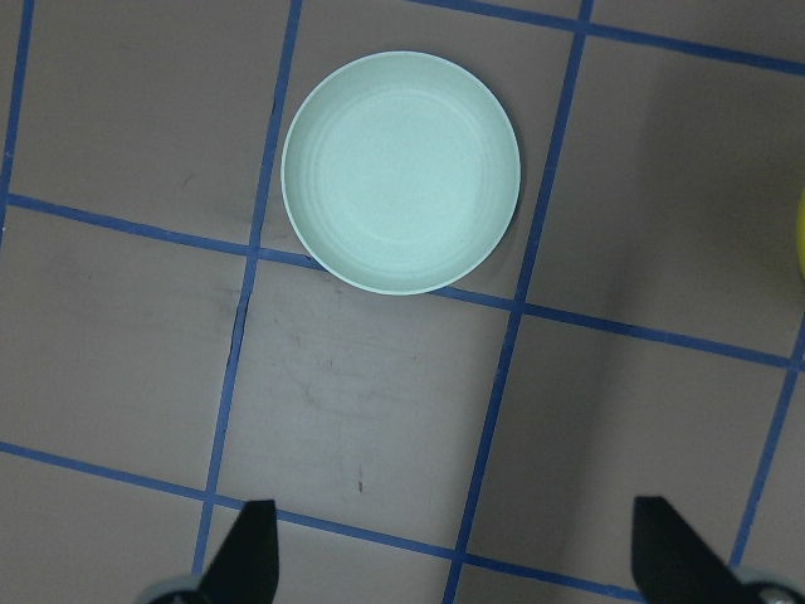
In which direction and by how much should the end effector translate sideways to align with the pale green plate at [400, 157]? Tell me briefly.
Just about 2.0cm to the left.
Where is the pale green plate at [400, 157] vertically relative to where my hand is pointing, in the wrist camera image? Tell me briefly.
Nudge it 14.4cm up.
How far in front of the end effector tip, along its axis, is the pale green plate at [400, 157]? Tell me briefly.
36.2cm.
